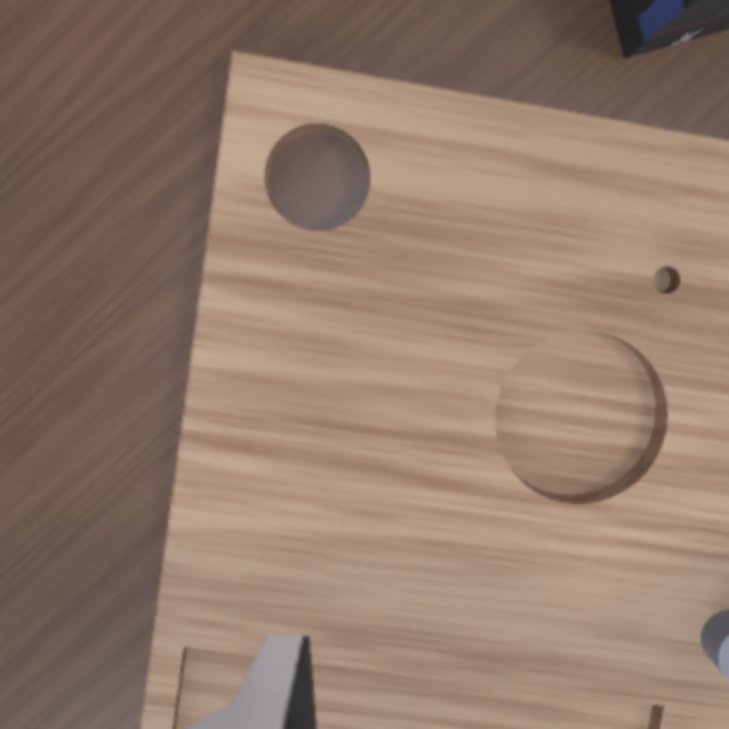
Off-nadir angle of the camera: 6 deg
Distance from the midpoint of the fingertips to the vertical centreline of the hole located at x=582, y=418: 3.3 cm
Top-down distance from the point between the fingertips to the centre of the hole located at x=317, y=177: 9.3 cm
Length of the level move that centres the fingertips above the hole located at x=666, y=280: 6.0 cm
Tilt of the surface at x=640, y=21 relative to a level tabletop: 90 deg
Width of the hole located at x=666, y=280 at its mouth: 0.5 cm
